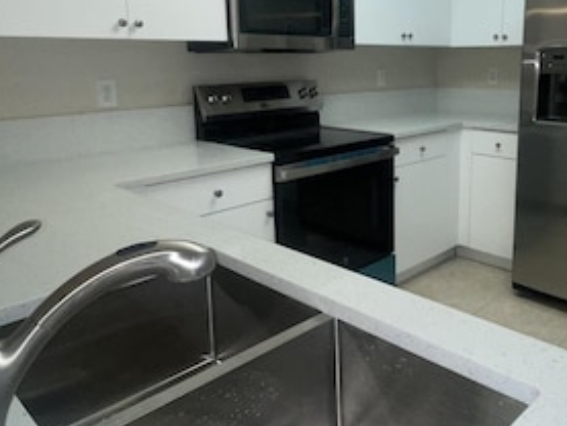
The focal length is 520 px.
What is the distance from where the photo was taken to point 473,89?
134 inches

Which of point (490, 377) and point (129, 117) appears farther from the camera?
point (129, 117)

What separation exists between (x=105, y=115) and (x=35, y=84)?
0.27m

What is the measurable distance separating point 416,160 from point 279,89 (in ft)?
2.74

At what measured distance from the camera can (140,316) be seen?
1.14 metres

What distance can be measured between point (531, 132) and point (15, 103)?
225 cm

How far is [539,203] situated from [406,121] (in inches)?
37.1

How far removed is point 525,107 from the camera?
7.92ft

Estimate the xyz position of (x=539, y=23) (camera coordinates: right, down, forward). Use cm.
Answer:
(125, -92, 224)

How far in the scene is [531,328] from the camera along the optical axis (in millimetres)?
2405

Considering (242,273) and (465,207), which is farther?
(465,207)

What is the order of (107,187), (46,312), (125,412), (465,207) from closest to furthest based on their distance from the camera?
(46,312) → (125,412) → (107,187) → (465,207)

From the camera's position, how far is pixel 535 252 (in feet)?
8.36

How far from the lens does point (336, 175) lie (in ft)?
7.66

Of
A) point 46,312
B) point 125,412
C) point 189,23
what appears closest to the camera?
point 46,312

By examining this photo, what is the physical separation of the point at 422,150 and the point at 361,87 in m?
0.68

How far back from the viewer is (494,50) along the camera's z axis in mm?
3229

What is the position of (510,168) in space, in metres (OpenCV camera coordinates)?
(1.32, -0.25, 2.79)

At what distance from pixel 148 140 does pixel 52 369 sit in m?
1.51

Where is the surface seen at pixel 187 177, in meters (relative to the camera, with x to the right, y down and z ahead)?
(-0.32, -0.14, 1.93)

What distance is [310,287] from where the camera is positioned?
0.90 metres

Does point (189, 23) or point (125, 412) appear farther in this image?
point (189, 23)

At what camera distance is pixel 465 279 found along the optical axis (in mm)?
2950
